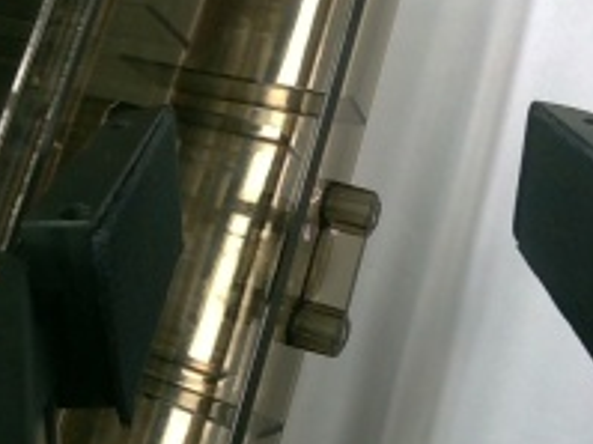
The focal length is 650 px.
The estimated depth of the point at (x=582, y=299) from the camera is 8.6 cm.
The depth at the point at (x=421, y=263) is 18.1 cm.
The real-world distance between the point at (x=493, y=55) and the point at (x=162, y=81) is approximately 10.6 cm.
Measured from the camera, the point at (x=591, y=230) is 8.4 cm away.
Looking through the camera, the point at (x=284, y=341) is about 13.2 cm away.
